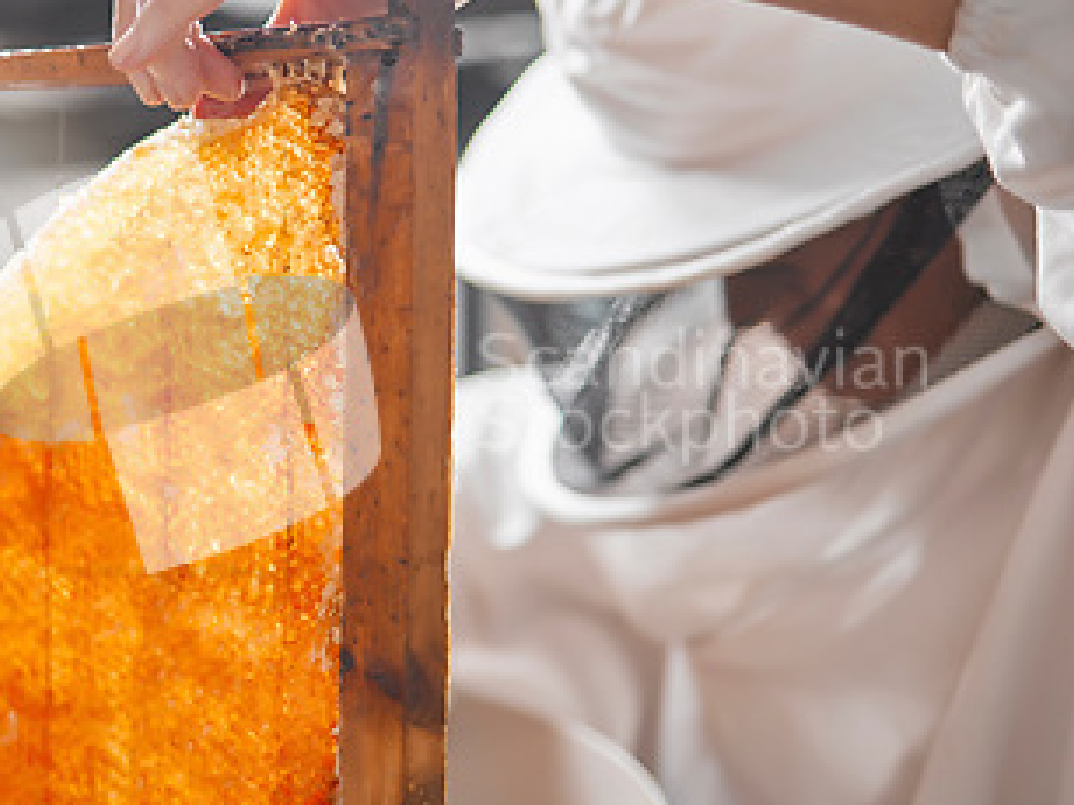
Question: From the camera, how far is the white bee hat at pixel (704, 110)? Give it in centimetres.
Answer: Close to 88.4 cm.

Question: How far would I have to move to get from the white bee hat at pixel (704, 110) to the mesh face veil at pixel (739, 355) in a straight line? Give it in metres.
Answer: I'd say 0.135 m.

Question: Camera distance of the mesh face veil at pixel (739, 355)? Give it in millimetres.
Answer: Close to 918 mm.

